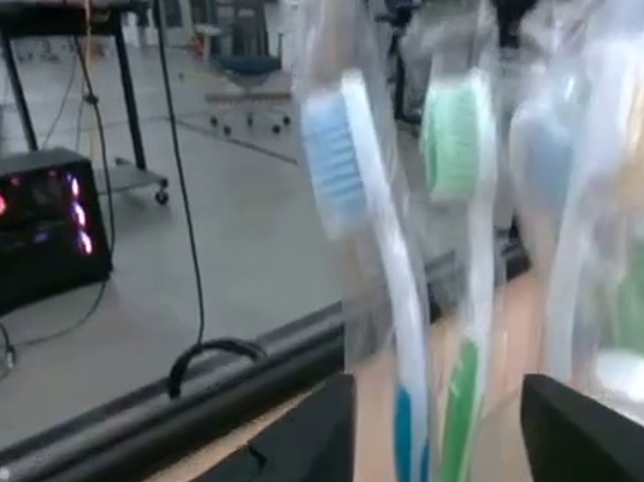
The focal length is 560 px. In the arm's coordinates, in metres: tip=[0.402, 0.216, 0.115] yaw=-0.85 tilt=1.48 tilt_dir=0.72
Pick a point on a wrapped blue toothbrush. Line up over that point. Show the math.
Wrapped blue toothbrush: pixel (407, 412)
Going straight down, the gripper lands at: (430, 455)
Offset right in the picture: about -0.006 m
Offset up in the picture: about 0.002 m
Picture right, in the arm's axes = (cos(yaw), sin(yaw)) = (cos(-0.85), sin(-0.85)) = (0.660, -0.751)
Picture up, in the arm's axes = (-sin(yaw), cos(yaw)) = (0.751, 0.660)
Move = offset right * picture right + offset up * picture up = -0.006 * (0.660, -0.751) + 0.002 * (0.751, 0.660) = (-0.002, 0.006) m
Target = tip + move = (0.402, 0.216) + (-0.002, 0.006) = (0.400, 0.222) m
Length of the move = sqrt((-0.002)^2 + 0.006^2) = 0.006 m
Lined up before the move (within 0.02 m)? 0.006 < 0.02, so yes
